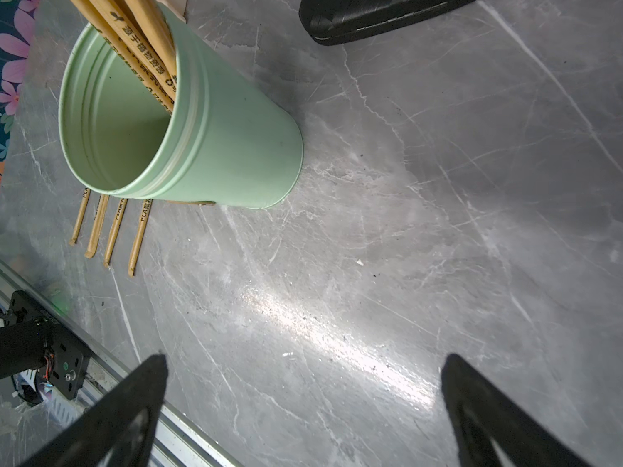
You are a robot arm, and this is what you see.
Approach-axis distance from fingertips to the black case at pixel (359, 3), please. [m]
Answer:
About 0.212 metres.
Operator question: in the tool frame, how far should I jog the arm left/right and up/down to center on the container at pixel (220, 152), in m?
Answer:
In the gripper's own frame, pointing the fingers straight at the container at pixel (220, 152) calls for a shift of 0.046 metres left and 0.042 metres up.
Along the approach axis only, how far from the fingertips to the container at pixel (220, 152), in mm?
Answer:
Around 104 millimetres forward.
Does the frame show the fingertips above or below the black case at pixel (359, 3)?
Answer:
In the frame, the fingertips are below the black case at pixel (359, 3).
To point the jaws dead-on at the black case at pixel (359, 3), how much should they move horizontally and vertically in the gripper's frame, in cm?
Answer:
It's 5.0 centimetres right and 12.7 centimetres up in the gripper's frame.
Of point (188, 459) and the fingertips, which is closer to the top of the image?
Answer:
The fingertips are closer to the top edge than point (188, 459).
